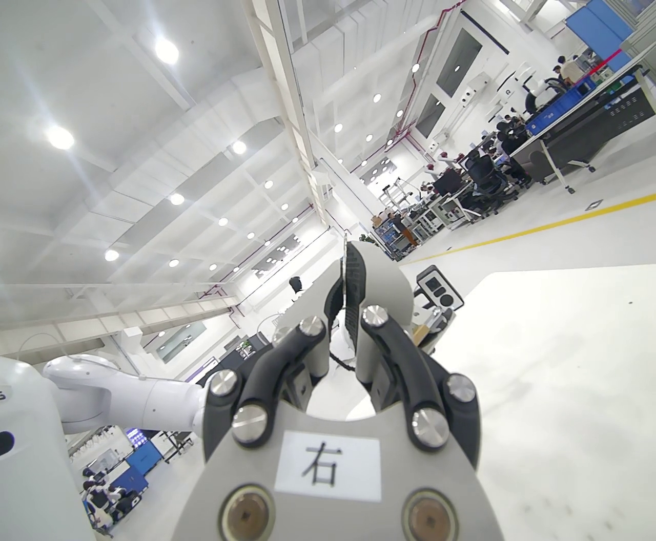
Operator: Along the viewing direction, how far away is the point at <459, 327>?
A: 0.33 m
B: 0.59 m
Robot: B
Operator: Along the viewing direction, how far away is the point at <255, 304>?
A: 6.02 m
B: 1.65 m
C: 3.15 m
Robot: A
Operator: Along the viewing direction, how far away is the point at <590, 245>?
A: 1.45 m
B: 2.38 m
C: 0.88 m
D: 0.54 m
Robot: A
